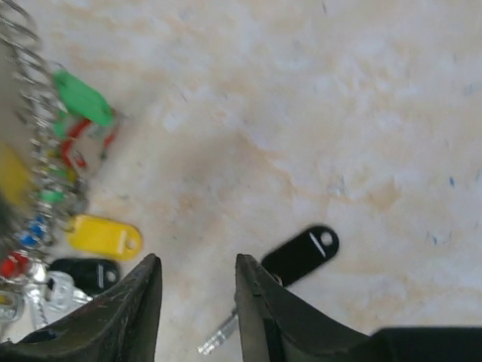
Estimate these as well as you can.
**how much further forward from the fingertips to the black-tagged key at pixel (x=313, y=247)
a. 8 centimeters
b. 4 centimeters
c. 1 centimeter
d. 2 centimeters**
b. 4 centimeters

**how much further forward from the fingertips to the yellow tag at pixel (x=99, y=235)
a. 3 centimeters
b. 6 centimeters**
b. 6 centimeters

**Left or right: which way must the jaws travel to line up with the black-tagged key at pixel (x=313, y=247)?
a. right
b. left**
a. right

**Whether the yellow tag at pixel (x=99, y=235) is to the gripper's right.
a. Yes
b. No**
b. No

